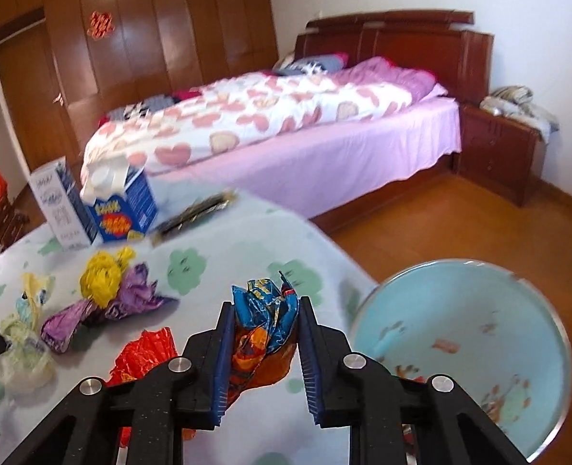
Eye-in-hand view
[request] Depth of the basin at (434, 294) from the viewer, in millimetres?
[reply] about 291 mm
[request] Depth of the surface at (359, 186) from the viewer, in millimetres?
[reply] about 1289 mm
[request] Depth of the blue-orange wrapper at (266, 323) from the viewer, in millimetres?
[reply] about 106 mm
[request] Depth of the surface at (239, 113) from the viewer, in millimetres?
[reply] about 1066 mm
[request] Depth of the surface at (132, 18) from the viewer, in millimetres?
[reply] about 2263 mm
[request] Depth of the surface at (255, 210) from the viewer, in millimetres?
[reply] about 356 mm
